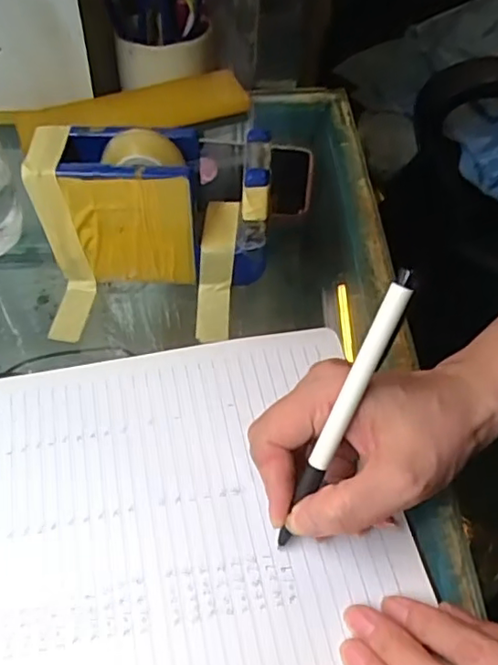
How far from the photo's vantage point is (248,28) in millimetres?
566

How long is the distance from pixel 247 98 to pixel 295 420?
35.0 cm

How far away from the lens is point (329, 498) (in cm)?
23.5

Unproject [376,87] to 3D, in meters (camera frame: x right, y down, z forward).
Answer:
(0.208, -0.400, 1.072)

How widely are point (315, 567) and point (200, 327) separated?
160 millimetres

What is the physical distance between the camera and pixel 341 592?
0.26 metres

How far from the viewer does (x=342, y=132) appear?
495mm

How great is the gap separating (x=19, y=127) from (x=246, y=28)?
0.22 m

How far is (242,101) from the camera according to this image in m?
0.51

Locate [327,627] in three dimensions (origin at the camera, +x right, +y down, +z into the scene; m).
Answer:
(0.035, 0.134, 0.245)

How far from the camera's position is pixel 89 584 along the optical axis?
0.25 metres

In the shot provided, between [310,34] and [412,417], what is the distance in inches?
20.18

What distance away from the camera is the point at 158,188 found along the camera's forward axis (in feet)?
1.06

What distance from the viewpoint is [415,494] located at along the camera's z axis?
0.23 m

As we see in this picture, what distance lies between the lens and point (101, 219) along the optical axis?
336 mm

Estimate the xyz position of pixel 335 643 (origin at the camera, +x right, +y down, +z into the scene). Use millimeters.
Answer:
(38, 139, 240)

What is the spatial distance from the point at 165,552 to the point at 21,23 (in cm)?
40.9
